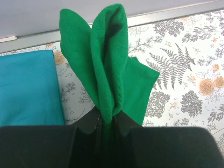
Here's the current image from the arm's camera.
Input: From where the camera stands, is the green t-shirt at (105, 70) or point (56, 18) closer?
Output: green t-shirt at (105, 70)
Input: What is the distance between the green t-shirt at (105, 70) and point (164, 16), measured point to point in inches? Roughly is fine.
Output: 12
Input: Camera-to-folded teal-blue t-shirt at (28, 88) range in inches? Roughly is fine.
Output: 10
Input: How much distance separates the camera from point (6, 123) in inches? Roughly is fine.
Output: 10
Input: What's the depth of point (69, 119) in this frame in inches? Roughly is fine.
Output: 11
Input: Between point (196, 30) and point (86, 54), which is further from where the shot was taken?
Output: point (196, 30)
Input: What is the Euclidean distance between point (91, 16) and the folded teal-blue t-shirt at (28, 88) in inches? Roughly is fine.
Output: 7
Input: How far off is point (6, 123) from point (56, 18) in inches? Roughly is fine.
Output: 8
